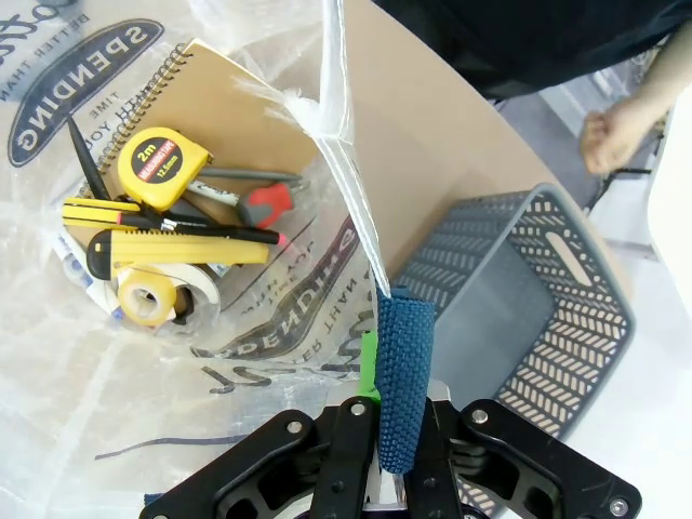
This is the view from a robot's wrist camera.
Checking the yellow cutter at (178, 252) against the point at (418, 338), the one with less depth is the point at (418, 338).
